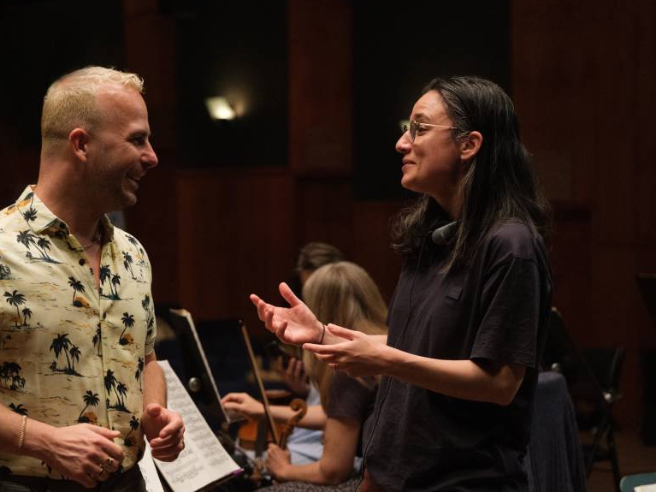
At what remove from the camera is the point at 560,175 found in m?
7.75

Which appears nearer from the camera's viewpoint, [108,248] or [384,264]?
[108,248]

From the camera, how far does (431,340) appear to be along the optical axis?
79.4 inches

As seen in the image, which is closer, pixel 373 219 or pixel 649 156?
pixel 649 156

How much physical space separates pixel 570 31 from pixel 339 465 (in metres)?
5.59

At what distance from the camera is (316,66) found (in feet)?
33.2

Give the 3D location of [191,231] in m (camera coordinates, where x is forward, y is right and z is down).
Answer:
(11.30, -1.68, -0.18)

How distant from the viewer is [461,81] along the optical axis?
2182mm

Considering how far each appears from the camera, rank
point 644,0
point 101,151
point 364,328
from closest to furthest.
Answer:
point 101,151 → point 364,328 → point 644,0

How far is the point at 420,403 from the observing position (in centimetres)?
201

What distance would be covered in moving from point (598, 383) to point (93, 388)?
10.3 feet

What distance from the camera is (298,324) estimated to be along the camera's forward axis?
6.51ft

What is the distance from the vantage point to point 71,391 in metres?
1.80

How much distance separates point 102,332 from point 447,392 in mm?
719

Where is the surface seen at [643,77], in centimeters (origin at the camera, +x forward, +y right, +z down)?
(740, 250, -133)

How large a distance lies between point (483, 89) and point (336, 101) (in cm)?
796

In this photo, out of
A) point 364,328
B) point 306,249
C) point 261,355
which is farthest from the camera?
point 261,355

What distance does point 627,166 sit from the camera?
7.50m

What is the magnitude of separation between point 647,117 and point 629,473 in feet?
9.81

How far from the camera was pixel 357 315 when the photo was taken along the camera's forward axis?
132 inches

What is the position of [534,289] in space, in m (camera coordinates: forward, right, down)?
(1.94, 0.43, 0.09)

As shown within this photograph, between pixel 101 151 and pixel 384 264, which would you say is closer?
pixel 101 151

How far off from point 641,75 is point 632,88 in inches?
4.6
